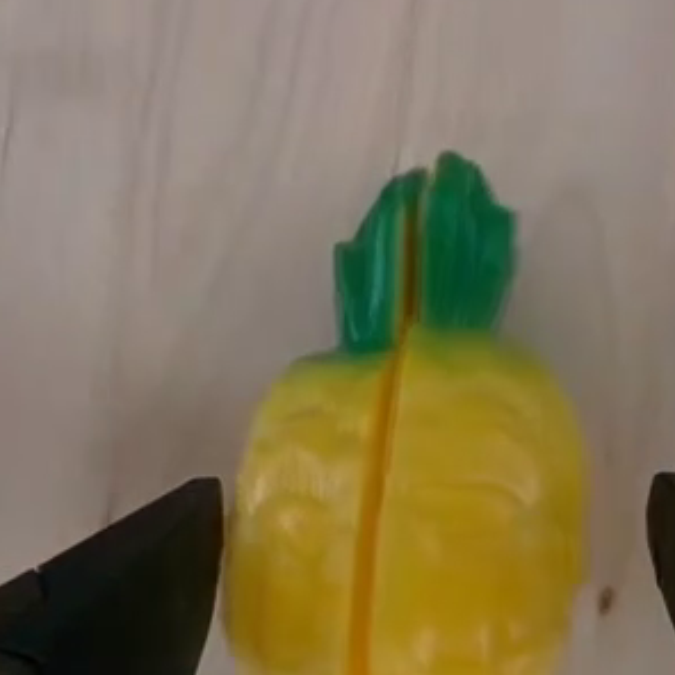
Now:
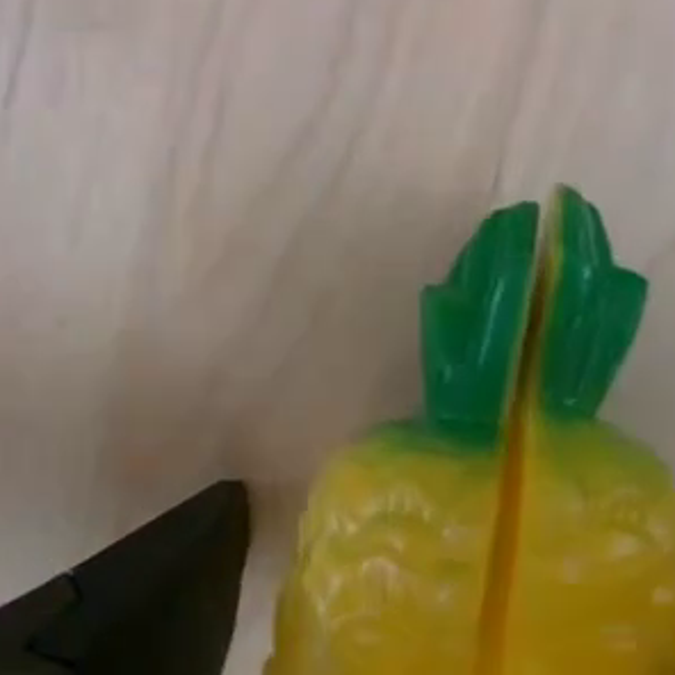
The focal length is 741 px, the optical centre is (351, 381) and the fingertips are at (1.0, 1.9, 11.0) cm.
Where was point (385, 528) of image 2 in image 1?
[297, 425]
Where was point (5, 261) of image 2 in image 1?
[11, 280]
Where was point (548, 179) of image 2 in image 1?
[438, 149]
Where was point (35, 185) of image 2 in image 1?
[29, 221]
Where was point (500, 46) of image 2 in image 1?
[389, 55]
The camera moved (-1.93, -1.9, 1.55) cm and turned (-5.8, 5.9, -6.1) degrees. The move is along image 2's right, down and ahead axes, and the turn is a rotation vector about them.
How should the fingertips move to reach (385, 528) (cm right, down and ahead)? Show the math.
Same point in image 1: (297, 425)
Lens distortion: small
Without the rotation = (297, 425) rotated by (5.8, -5.9, 6.1) degrees = (219, 340)
Disparity in y = 340 − 528 = -188 px
Pixels from centre = 340 − 381 = -41 px
Depth = (focal length × move down − pixels from centre × move ahead) / disparity = (741 × (-1.9) − (-41) × 1.55) / (-188) = (-1407.9 − (-63.55)) / (-188) = -1344.35 / (-188) = 7.2 cm
Right of the camera = (x − centre x) × depth / focal length = (385 − 351) × 7.2 / 741 = 0.3 cm
Down from the camera = (y − centre y) × depth / focal length = (528 − 381) × 7.2 / 741 = 1.4 cm
From the fingertips = (right, down, depth) − fingertips = (0.3, 1.4, 7.2) − (1.0, 1.9, 11.0) = (-0.7, -0.5, -3.8) cm
Between the fingers? maybe
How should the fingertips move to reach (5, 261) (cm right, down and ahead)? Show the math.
Same point in image 1: (11, 280)
Lens distortion: small
Without the rotation = (11, 280) rotated by (5.8, -5.9, 6.1) degrees = (-77, 151)
Disparity in y = 151 − 261 = -110 px
Pixels from centre = 151 − 381 = -230 px
Depth = (focal length × move down − pixels from centre × move ahead) / disparity = (741 × (-1.9) − (-230) × 1.55) / (-110) = (-1407.9 − (-356.5)) / (-110) = -1051.4 / (-110) = 9.6 cm
Right of the camera = (x − centre x) × depth / focal length = (5 − 351) × 9.6 / 741 = -4.5 cm
Down from the camera = (y − centre y) × depth / focal length = (261 − 381) × 9.6 / 741 = -1.6 cm
From the fingertips = (right, down, depth) − fingertips = (-4.5, -1.6, 9.6) − (1.0, 1.9, 11.0) = (-5.5, -3.5, -1.4) cm
Between the fingers? no
